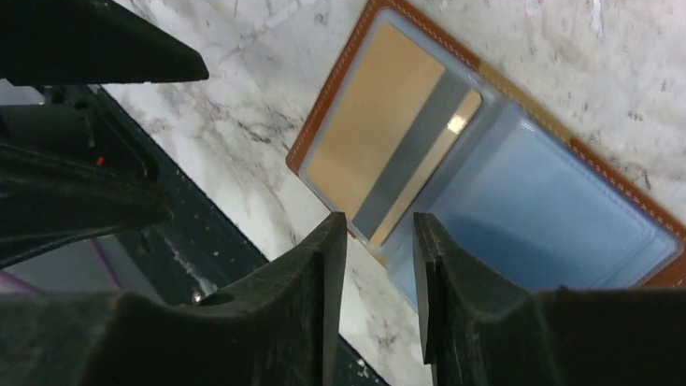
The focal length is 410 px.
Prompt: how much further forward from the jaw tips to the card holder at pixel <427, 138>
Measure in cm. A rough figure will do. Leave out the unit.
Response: 3

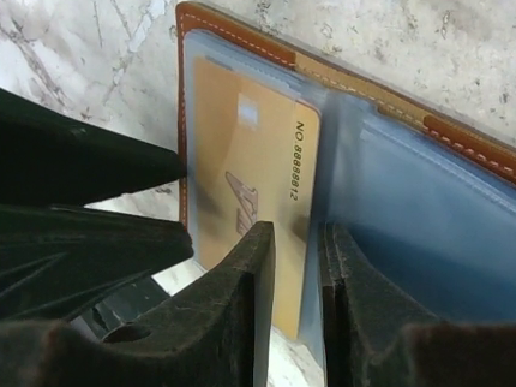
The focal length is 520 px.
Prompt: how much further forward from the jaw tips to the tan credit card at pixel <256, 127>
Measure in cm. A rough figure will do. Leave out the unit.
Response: 3

